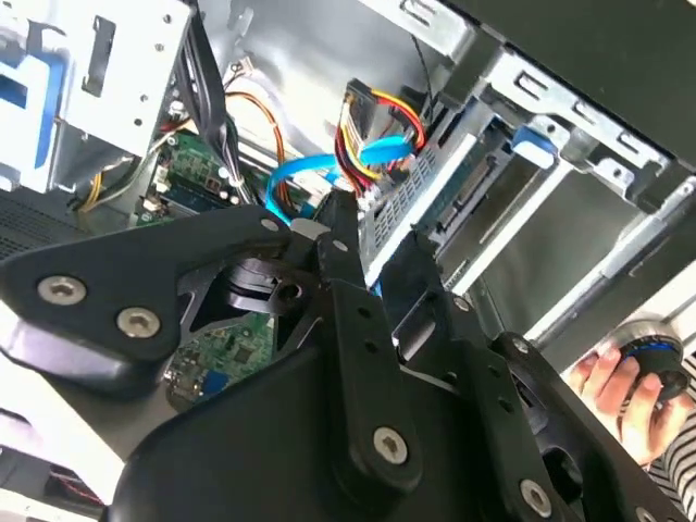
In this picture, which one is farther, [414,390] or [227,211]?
[227,211]

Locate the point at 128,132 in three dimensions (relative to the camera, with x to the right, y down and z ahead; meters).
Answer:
(-0.086, -0.050, 0.169)

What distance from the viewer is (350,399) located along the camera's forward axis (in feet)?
0.221

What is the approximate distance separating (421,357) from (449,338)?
1.2 centimetres

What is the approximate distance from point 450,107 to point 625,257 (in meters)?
0.104

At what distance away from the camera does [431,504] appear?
0.212 ft

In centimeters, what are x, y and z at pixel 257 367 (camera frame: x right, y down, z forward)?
(-9.1, 11.0, 44.1)

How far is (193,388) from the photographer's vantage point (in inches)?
17.39

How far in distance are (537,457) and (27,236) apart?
0.340 metres

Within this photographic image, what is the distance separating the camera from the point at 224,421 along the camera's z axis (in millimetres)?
62

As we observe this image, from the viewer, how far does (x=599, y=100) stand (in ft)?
0.477

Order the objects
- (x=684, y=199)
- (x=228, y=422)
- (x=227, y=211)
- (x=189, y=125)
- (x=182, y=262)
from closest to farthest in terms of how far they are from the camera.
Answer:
(x=228, y=422) → (x=182, y=262) → (x=227, y=211) → (x=684, y=199) → (x=189, y=125)

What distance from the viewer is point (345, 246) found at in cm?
12.1

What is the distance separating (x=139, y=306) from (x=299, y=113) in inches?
10.94

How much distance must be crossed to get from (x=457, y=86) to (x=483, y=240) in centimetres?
7.7

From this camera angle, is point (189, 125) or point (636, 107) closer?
point (636, 107)

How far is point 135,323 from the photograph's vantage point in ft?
0.218

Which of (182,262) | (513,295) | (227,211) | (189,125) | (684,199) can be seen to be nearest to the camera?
(182,262)

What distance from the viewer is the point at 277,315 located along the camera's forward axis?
108 millimetres

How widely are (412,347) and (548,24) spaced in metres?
0.109

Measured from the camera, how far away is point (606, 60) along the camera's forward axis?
13.9 centimetres

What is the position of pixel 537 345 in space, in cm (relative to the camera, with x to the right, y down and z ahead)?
(9.4, 4.2, 21.0)

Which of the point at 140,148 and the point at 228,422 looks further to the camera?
the point at 140,148
